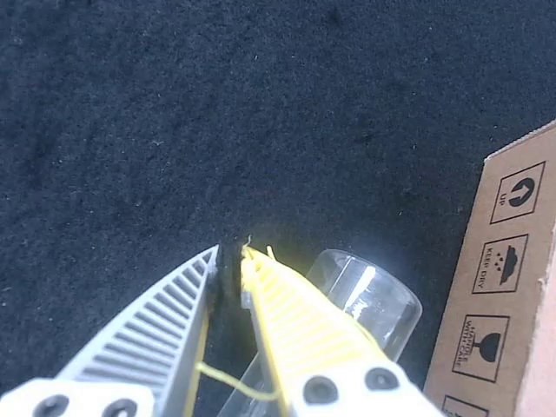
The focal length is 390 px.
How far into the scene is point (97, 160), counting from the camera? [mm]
165
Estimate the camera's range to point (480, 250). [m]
0.162
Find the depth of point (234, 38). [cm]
19.1
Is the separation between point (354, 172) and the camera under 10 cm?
No
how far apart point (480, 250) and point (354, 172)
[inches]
2.4
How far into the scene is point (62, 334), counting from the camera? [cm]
14.6
